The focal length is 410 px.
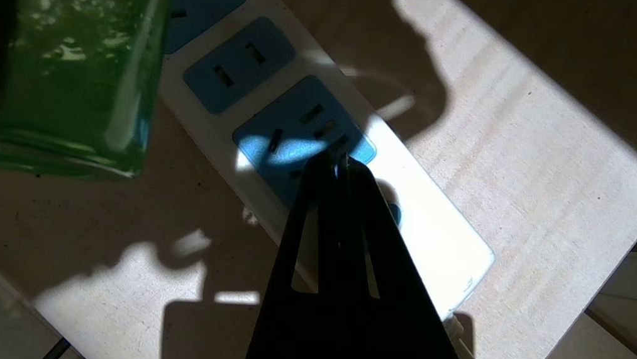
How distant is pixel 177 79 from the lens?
128 millimetres

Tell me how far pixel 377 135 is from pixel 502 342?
0.102 meters

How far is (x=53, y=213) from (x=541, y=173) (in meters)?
0.188

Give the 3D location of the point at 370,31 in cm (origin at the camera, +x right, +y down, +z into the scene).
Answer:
(2.0, -5.7, 15.9)

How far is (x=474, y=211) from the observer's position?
161 mm

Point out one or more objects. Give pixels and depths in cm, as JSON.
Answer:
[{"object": "power strip", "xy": [446, 235], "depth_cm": 12.7}]

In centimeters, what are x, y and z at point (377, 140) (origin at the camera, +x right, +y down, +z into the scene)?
(1.8, -1.2, 12.9)

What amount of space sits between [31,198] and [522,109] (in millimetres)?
191

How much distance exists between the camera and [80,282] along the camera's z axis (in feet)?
0.485

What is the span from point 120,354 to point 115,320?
14mm

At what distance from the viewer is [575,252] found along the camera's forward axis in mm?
164

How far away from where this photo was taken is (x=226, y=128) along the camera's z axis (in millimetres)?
127

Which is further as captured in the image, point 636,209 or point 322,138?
point 636,209

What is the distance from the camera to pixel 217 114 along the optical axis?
0.419 ft

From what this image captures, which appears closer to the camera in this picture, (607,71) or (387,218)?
(387,218)

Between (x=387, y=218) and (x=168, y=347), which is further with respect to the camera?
(x=168, y=347)

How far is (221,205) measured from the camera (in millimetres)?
149

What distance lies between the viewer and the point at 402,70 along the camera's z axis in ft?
0.521
